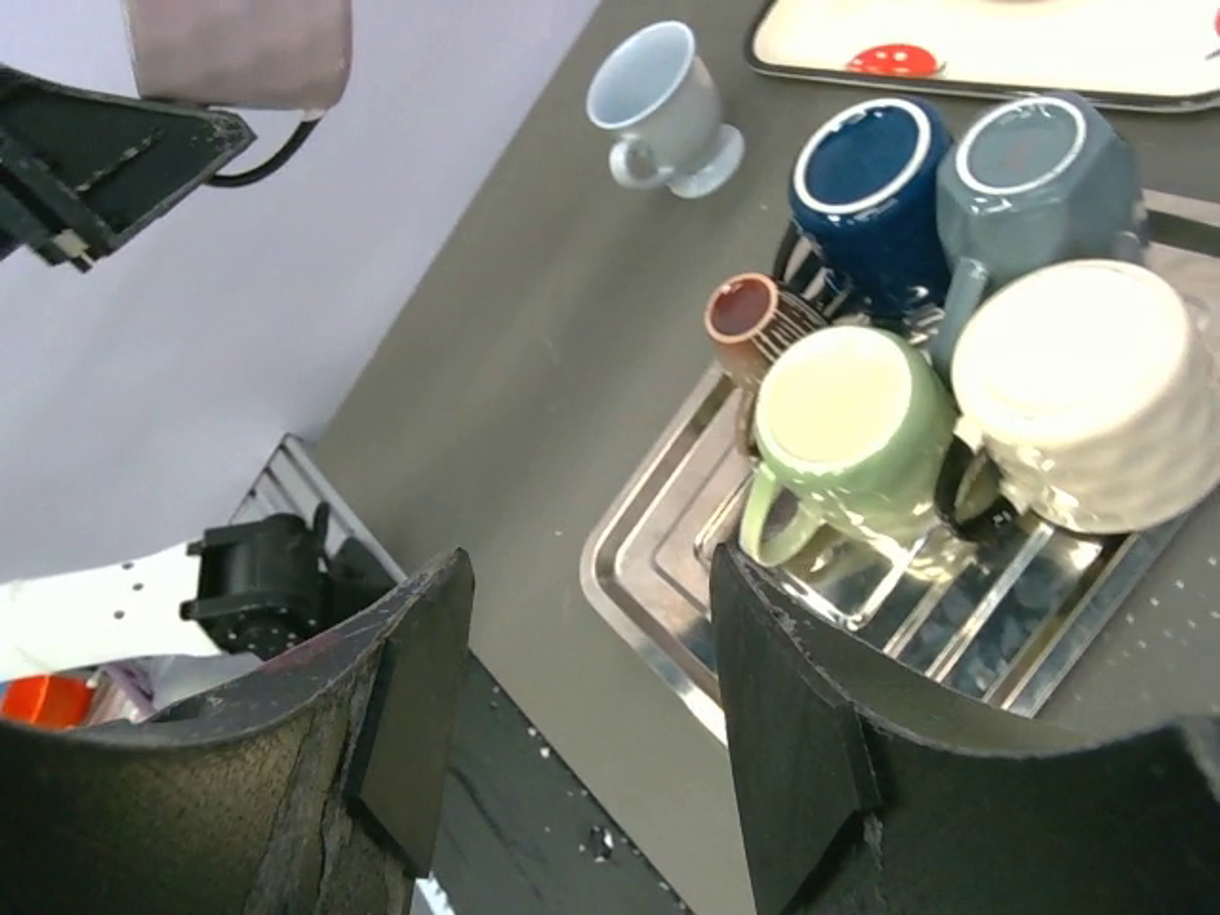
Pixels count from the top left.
If the green mug near (x=853, y=414) and the cream mug near (x=1087, y=389) exchange spots in this image, where does the cream mug near (x=1087, y=389) sit relative to the green mug near (x=853, y=414), left or right? Left.
If the green mug near (x=853, y=414) were pushed a little toward the right edge of the frame, would it get farther from the centre? Yes.
